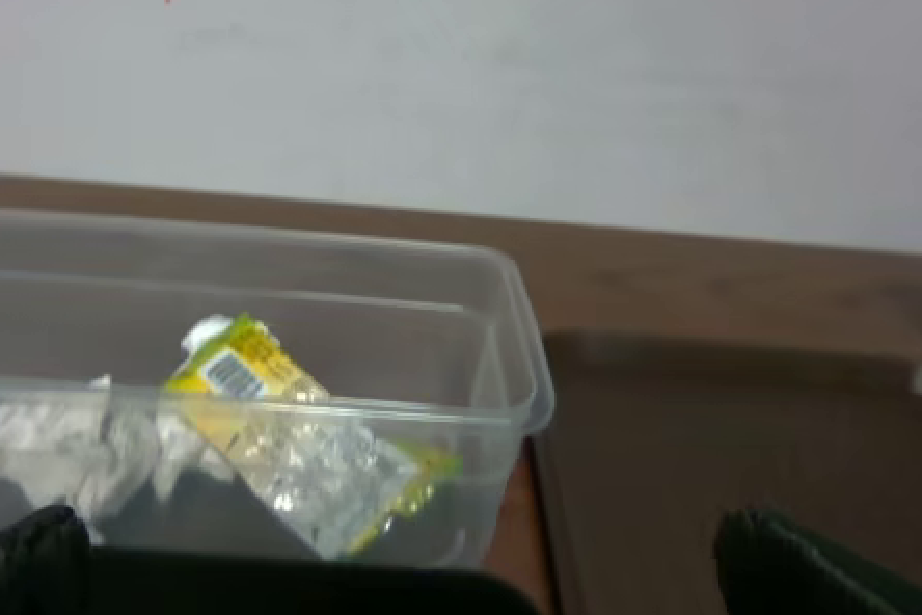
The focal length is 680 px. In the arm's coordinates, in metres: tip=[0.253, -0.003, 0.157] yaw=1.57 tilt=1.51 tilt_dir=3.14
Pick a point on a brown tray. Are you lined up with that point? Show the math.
Brown tray: pixel (698, 433)
Going straight down, the gripper lands: below the image
Offset right in the image ≈ 0.185 m
Offset up in the image ≈ 0.230 m
Image right, in the arm's axes = (cos(yaw), sin(yaw)) = (cos(1.57), sin(1.57)) = (0.001, 1.000)
Image up, in the arm's axes = (-sin(yaw), cos(yaw)) = (-1.000, 0.001)
Move = offset right * image right + offset up * image up = 0.185 * (0.001, 1.000) + 0.230 * (-1.000, 0.001) = (-0.230, 0.185) m
Goal = tip + move = (0.253, -0.003) + (-0.230, 0.185) = (0.023, 0.182) m
Distance to move = sqrt((-0.230)^2 + 0.185^2) = 0.295 m
Lined up (within 0.02 m)? 0.295 >= 0.02, so no
